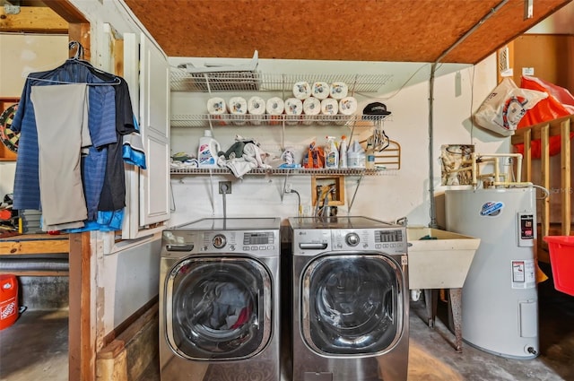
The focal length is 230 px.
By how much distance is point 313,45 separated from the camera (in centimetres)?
208

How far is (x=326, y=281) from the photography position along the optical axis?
1.43m

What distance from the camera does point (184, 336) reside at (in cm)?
136

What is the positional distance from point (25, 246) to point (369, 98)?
10.1ft

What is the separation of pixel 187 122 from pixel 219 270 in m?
1.49

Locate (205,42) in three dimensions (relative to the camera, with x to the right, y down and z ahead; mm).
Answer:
(-711, -1297, 2041)

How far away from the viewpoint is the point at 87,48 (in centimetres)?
132

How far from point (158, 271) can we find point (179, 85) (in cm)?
171

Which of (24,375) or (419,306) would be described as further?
(419,306)

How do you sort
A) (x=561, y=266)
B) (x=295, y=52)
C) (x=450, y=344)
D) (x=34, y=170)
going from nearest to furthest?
1. (x=34, y=170)
2. (x=561, y=266)
3. (x=450, y=344)
4. (x=295, y=52)

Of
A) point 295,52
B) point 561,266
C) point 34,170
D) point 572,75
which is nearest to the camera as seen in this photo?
point 34,170

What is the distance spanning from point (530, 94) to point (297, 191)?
7.20 feet

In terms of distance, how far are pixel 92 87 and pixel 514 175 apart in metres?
3.50

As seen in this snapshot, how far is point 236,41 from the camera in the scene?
6.66 ft

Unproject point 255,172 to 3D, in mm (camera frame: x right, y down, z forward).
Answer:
(-276, -156, 2021)

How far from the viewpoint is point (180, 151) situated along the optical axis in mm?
2260

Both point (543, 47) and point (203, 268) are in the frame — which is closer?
point (203, 268)

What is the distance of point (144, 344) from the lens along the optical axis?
1565 millimetres

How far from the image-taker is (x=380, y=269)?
4.64 feet

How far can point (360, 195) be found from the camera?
234 centimetres

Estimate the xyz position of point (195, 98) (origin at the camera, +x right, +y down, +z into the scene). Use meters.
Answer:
(-0.90, -0.90, 2.27)

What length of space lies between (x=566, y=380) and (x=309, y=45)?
300cm

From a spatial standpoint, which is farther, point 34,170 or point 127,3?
point 127,3
